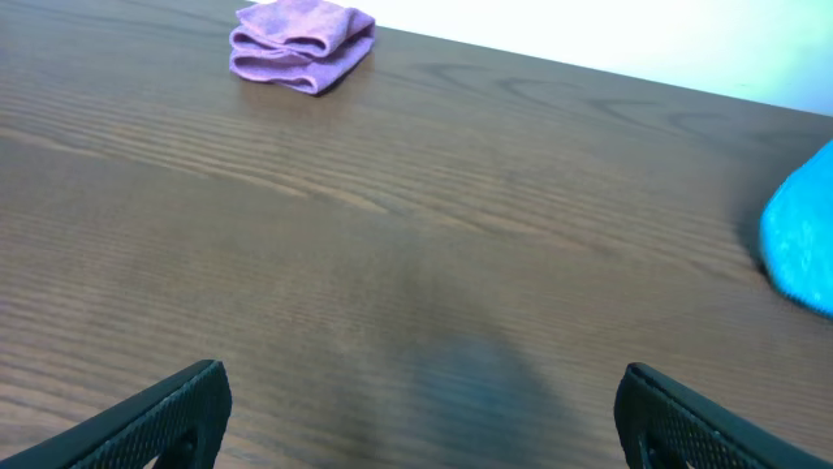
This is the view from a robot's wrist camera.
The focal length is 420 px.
the blue cloth at [797, 222] ahead of fingertips along the gripper's axis - 212 millimetres
TCP vertical move in camera frame for the purple cloth at [302, 39] - up
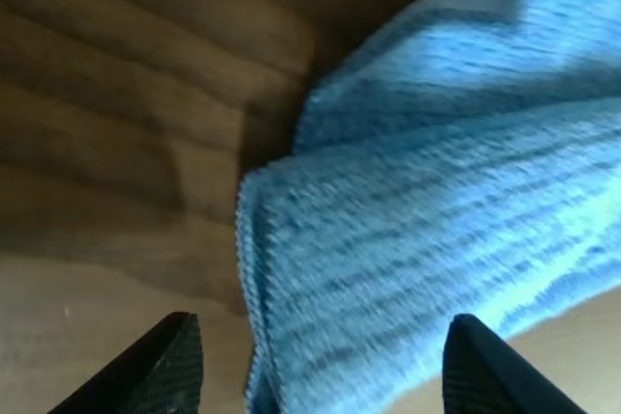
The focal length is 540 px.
the blue cloth at [541, 142] ahead of fingertips along the gripper's axis - 65 millimetres
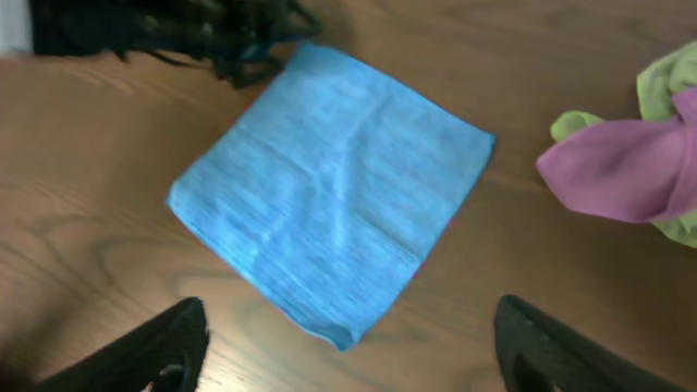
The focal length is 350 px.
the purple cloth at [618, 172] ahead of fingertips along the gripper's axis - 253 millimetres
